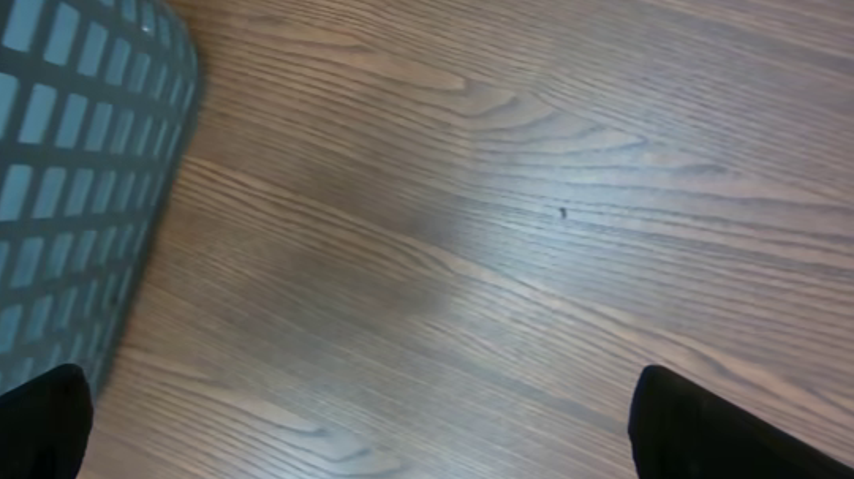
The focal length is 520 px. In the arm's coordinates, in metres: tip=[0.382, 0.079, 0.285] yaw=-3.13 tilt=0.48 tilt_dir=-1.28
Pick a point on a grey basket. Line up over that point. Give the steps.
Grey basket: at (21, 100)
Going straight down, the gripper lands at: (406, 260)
Gap right in the picture ~ -0.155 m
Gap up in the picture ~ 0.081 m
Picture right, in the arm's axes = (cos(yaw), sin(yaw)) = (cos(-3.13), sin(-3.13)) = (-1.000, -0.012)
Picture up, in the arm's axes = (-sin(yaw), cos(yaw)) = (0.012, -1.000)
Move = gap right * picture right + gap up * picture up = -0.155 * (-1.000, -0.012) + 0.081 * (0.012, -1.000) = (0.156, -0.079) m
Target = tip + move = (0.382, 0.079) + (0.156, -0.079) = (0.538, 0.000) m
Length of the move = sqrt(0.156**2 + (-0.079)**2) = 0.175 m
Lined up before the move (within 0.02 m)? 0.175 >= 0.02, so no
